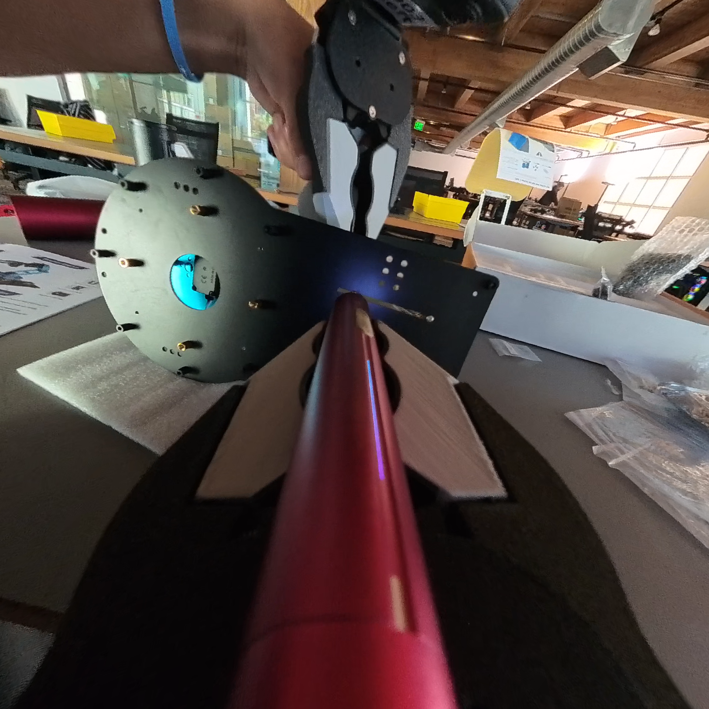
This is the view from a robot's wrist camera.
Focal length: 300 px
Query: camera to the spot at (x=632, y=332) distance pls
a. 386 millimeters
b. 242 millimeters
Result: a
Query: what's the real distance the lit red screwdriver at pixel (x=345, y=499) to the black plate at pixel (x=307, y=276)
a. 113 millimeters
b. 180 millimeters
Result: b
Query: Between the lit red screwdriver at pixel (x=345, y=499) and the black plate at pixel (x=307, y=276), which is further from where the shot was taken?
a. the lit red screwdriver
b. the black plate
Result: b
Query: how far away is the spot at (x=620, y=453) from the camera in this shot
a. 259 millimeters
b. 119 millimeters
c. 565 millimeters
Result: a
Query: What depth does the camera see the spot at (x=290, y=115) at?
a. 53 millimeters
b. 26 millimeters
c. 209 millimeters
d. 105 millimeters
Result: c
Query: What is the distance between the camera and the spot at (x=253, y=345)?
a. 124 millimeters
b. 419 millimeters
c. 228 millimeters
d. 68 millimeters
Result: c
